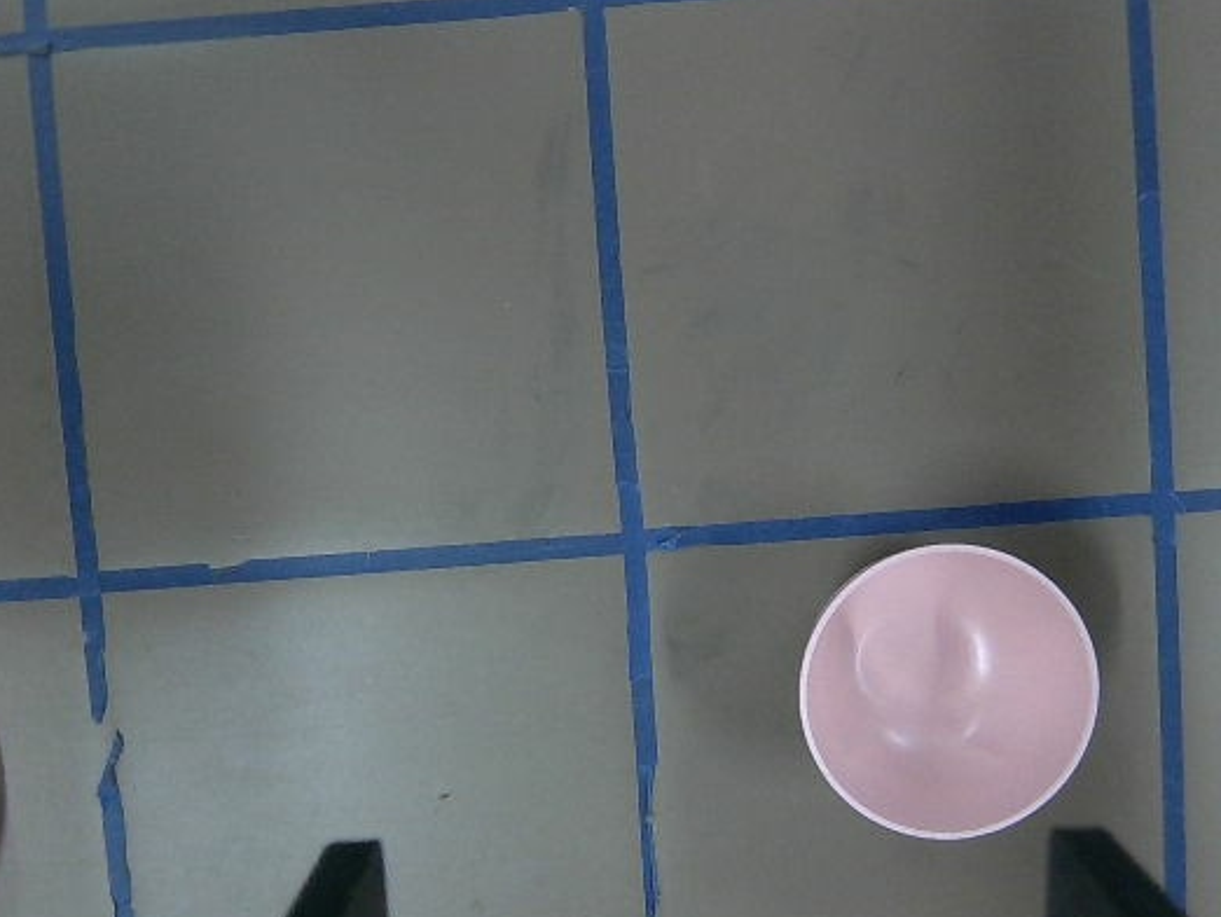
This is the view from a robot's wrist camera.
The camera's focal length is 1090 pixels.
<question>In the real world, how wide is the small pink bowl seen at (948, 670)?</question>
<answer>117 mm</answer>
